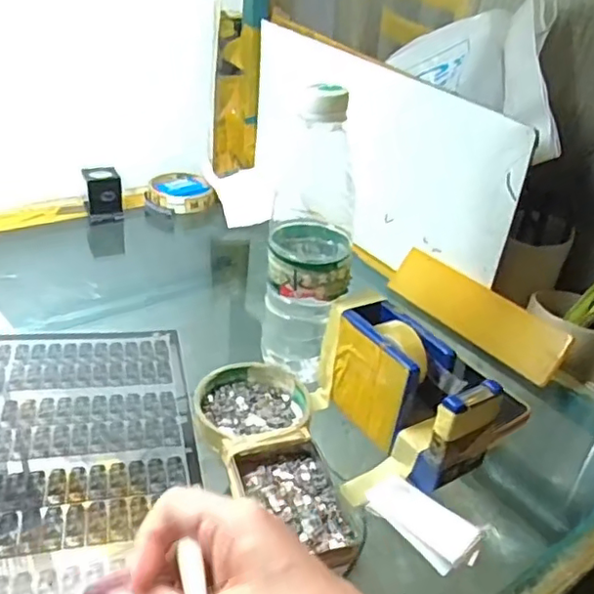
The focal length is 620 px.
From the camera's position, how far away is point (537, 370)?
0.539m

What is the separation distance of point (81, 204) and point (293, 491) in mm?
501

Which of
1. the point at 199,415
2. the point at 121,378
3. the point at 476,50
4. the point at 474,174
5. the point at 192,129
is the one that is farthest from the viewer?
the point at 192,129

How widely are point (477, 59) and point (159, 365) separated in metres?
0.444

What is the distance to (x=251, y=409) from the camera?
45.6 cm

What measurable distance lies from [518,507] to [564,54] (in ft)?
1.507

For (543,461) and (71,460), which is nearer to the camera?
(71,460)

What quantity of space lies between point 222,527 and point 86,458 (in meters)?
0.172

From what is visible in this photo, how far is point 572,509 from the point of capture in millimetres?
603

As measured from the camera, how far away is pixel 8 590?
31.7 centimetres

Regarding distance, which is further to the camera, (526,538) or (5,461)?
(526,538)

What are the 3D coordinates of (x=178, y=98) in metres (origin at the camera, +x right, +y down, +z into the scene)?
(-0.160, -0.269, 0.832)

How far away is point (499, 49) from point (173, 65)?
419 millimetres

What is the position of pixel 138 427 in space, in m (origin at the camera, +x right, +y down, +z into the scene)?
(-0.112, 0.092, 0.434)

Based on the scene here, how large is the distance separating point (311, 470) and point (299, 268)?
0.141 m

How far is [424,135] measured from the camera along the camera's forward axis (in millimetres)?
613

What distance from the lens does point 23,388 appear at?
1.482ft

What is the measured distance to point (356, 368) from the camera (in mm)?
443

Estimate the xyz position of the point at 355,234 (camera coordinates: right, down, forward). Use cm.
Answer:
(6.8, -7.2, 71.9)

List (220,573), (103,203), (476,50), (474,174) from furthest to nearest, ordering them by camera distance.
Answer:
1. (103,203)
2. (476,50)
3. (474,174)
4. (220,573)

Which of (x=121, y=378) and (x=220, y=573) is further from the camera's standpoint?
(x=121, y=378)

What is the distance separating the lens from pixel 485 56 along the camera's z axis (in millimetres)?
631

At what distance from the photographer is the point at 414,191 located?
0.643 m
